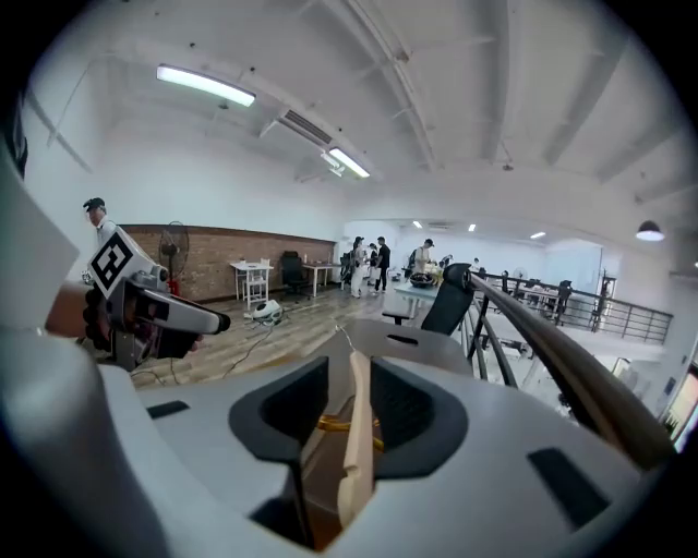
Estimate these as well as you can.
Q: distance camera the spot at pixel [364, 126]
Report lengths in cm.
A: 234.2
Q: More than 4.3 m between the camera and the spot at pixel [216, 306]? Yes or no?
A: No
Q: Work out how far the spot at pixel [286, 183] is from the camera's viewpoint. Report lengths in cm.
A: 333.6
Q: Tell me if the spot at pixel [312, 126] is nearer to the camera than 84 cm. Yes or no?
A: No
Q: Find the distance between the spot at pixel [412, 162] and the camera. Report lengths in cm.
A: 329.3
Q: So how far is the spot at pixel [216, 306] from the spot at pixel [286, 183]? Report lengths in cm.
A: 296.6
